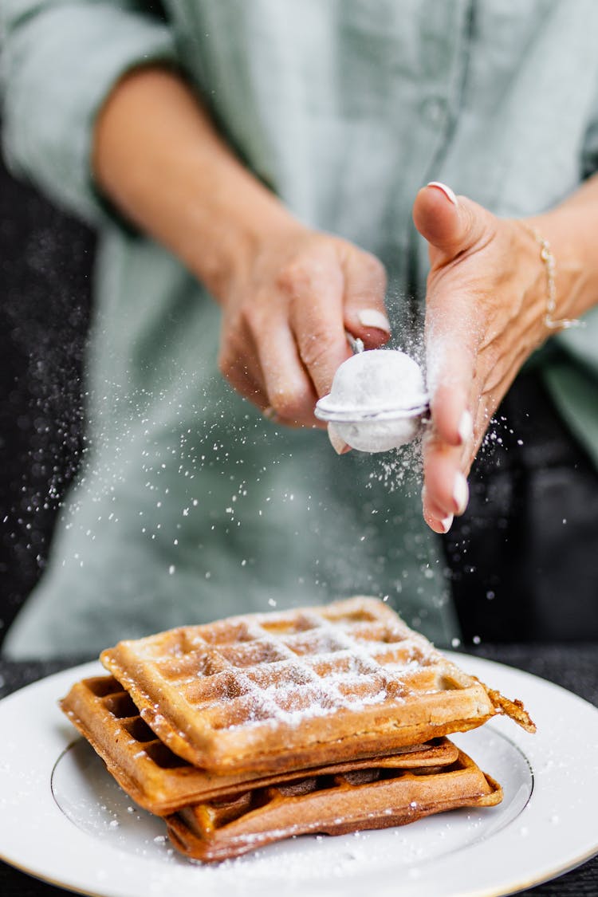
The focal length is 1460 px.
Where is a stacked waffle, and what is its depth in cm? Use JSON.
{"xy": [287, 727], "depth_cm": 58.3}
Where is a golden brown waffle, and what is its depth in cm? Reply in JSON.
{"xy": [301, 687], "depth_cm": 61.9}
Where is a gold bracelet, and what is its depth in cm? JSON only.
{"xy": [550, 282], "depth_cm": 75.2}
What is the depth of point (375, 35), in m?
0.838
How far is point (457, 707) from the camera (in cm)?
61.2
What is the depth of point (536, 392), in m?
0.923
